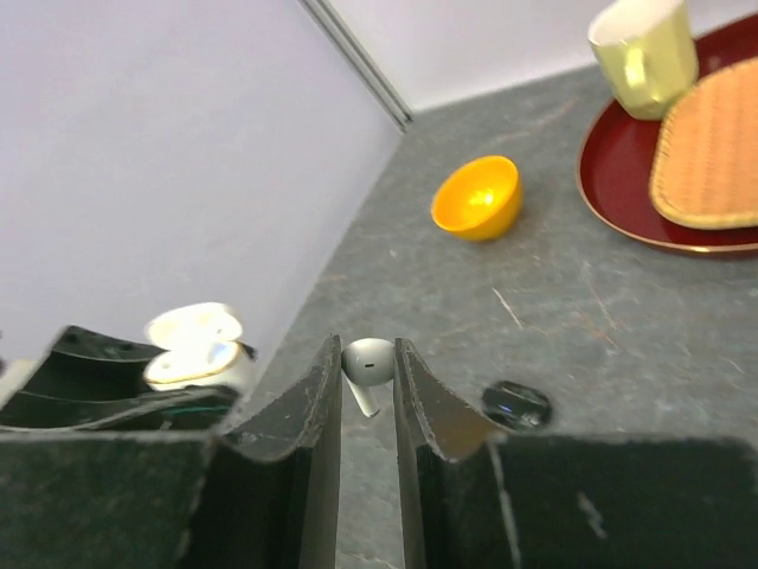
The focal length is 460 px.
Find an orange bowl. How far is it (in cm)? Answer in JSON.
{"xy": [477, 202], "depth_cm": 58.3}
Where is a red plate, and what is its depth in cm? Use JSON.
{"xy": [617, 154], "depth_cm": 51.0}
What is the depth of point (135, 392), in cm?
27.5
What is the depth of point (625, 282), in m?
0.43
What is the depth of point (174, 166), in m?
0.69
